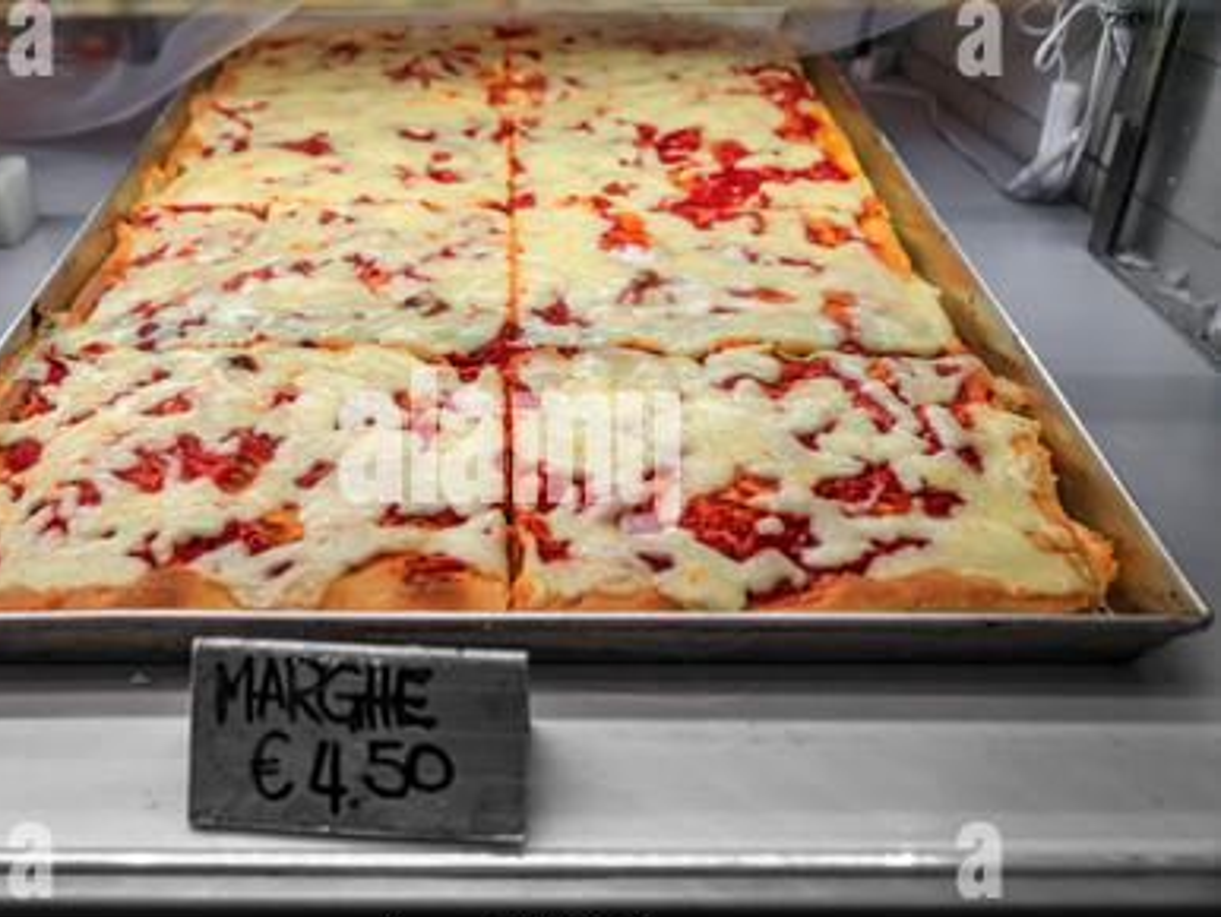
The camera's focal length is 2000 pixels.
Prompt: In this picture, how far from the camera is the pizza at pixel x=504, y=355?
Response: I'd estimate 74 cm.

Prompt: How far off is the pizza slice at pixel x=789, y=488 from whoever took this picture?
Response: It's about 65 cm away.

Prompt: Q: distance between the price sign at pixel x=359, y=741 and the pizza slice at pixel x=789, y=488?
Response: Around 19 cm, point to point.

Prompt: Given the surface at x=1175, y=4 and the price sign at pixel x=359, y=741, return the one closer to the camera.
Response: The price sign at pixel x=359, y=741 is nearer the lens.

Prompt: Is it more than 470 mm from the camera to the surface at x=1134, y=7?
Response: Yes

